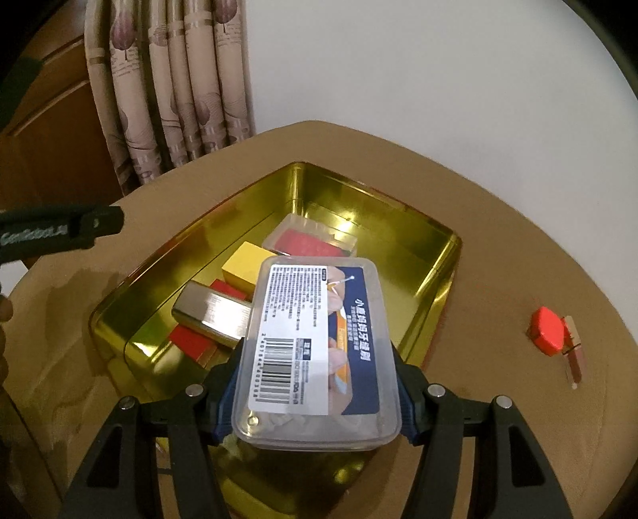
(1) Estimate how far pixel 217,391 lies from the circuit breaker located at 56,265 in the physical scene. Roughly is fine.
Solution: I can't see the circuit breaker here.
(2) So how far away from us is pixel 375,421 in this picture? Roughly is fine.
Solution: 7cm
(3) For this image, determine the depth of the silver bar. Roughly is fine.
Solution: 15cm
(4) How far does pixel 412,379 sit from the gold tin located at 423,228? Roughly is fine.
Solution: 15cm
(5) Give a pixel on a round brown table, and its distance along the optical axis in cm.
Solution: 499,240, 26cm
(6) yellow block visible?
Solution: yes
